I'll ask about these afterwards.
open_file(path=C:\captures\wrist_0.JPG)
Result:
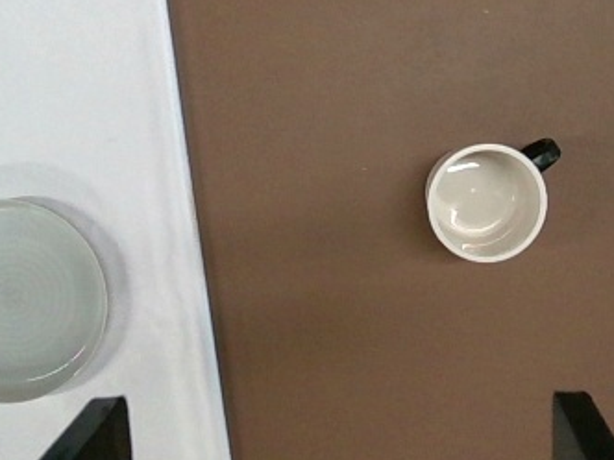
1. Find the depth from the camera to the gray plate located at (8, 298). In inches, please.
27.0
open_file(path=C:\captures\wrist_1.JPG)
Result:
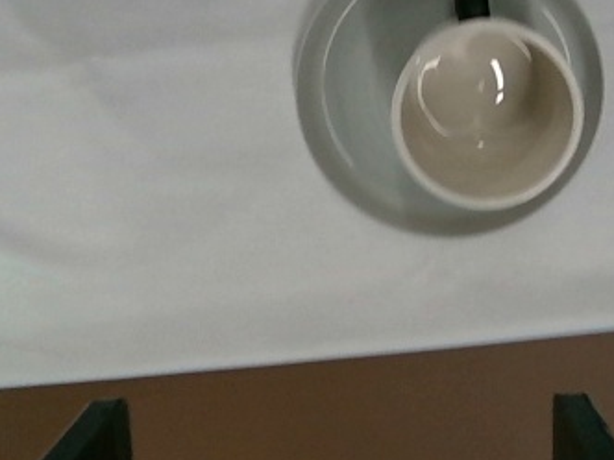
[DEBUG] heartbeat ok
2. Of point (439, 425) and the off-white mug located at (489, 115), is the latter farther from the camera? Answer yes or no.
no
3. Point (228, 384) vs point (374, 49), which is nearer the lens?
point (374, 49)
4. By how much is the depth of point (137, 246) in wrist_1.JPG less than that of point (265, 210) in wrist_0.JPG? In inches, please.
6.0
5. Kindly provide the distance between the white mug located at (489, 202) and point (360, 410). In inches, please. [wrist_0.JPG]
8.9
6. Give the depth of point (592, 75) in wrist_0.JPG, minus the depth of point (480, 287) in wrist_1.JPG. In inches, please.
5.5
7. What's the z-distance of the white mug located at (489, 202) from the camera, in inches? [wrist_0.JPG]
25.1
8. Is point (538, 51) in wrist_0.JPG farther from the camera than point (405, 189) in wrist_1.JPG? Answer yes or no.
yes
